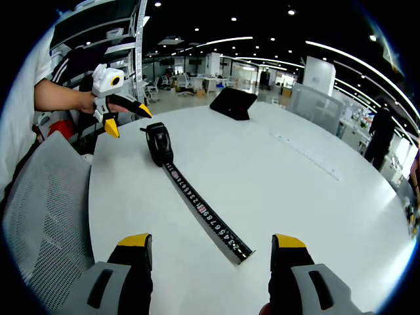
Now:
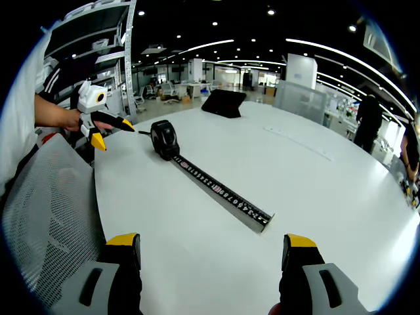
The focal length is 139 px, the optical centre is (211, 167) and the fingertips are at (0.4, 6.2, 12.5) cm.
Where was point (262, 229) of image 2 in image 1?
[240, 262]
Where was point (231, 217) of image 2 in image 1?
[210, 243]
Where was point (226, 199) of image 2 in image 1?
[208, 223]
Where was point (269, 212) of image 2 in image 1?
[250, 247]
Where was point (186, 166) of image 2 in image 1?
[176, 176]
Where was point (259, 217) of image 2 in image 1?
[239, 250]
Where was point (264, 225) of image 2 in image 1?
[243, 259]
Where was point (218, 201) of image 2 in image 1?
[200, 223]
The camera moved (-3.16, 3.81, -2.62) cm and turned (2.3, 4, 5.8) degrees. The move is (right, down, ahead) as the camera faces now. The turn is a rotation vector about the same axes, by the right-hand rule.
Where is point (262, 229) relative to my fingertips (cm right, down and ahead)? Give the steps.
In image 1: (240, 262)
Lens distortion: too large to triangulate
Estimated depth ≈ 16.9 cm
Right of the camera ≈ 7.0 cm
Down from the camera ≈ 8.6 cm
Offset = (right, down, depth) - fingertips = (7.0, 8.6, 16.9) - (0.4, 6.2, 12.5) = (6.6, 2.4, 4.4) cm
If I closed now, would that point be between the fingertips? no
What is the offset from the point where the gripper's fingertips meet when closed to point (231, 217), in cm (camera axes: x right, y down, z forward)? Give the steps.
In image 1: (210, 243)
Lens distortion: too large to triangulate
Estimated depth ≈ 19.6 cm
Right of the camera ≈ 2.9 cm
Down from the camera ≈ 7.5 cm
Offset = (right, down, depth) - fingertips = (2.9, 7.5, 19.6) - (0.4, 6.2, 12.5) = (2.5, 1.3, 7.1) cm
If I closed now, would that point be between the fingertips? no
